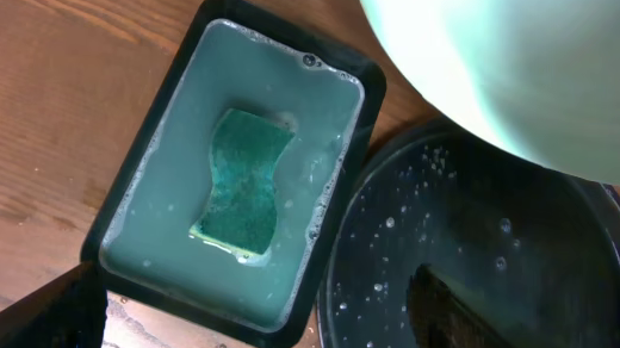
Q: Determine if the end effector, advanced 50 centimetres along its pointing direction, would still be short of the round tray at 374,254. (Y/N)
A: N
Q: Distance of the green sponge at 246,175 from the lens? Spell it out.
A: Thirty-four centimetres
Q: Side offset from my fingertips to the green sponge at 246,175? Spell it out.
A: One centimetre to the left
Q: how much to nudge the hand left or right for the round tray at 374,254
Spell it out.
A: Eleven centimetres to the right
